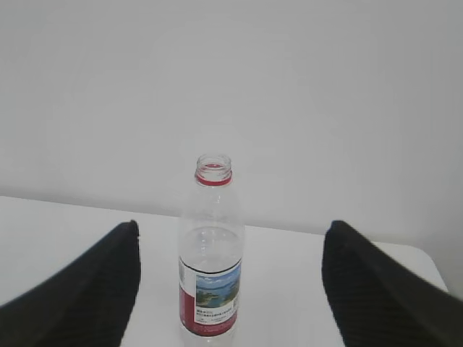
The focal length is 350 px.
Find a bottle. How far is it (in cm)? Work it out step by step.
Position in the image: (211, 233)
Opposite edges: (178, 249), (242, 252)
Size in pixels = √((242 - 178)² + (252 - 249)²) = 64 px
Real size ≈ 6.0 cm
Depth = focal length × real size / size in pixels = 350 × 6.0 / 64 = 32.8 cm
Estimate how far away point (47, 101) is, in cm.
53.9
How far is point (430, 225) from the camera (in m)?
0.544
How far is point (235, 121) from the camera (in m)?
0.510
